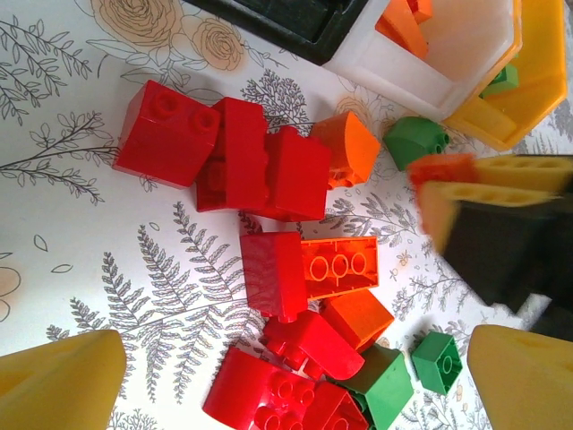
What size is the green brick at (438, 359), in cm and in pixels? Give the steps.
Real size ≈ 4.4 cm
Edge pixels: (423, 385), (452, 337)
Apparent size = √((452 − 423)² + (385 − 337)²) = 56 px
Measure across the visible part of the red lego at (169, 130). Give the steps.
Real size ≈ 3.7 cm
Edge pixels: (156, 178), (180, 94)
Apparent size = √((180 − 156)² + (178 − 94)²) = 87 px
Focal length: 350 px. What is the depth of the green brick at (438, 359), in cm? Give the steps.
Depth = focal length × real size / apparent size = 350 × 4.4 / 56 = 27.5 cm
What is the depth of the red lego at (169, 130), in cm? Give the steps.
Depth = focal length × real size / apparent size = 350 × 3.7 / 87 = 14.9 cm
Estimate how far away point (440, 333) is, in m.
0.276
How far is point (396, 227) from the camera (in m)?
0.269
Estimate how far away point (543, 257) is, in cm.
15.2
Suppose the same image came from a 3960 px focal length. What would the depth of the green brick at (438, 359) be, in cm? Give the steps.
Depth = focal length × real size / apparent size = 3960 × 4.4 / 56 = 311.1 cm
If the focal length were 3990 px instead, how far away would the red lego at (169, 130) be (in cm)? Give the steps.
Depth = focal length × real size / apparent size = 3990 × 3.7 / 87 = 169.7 cm
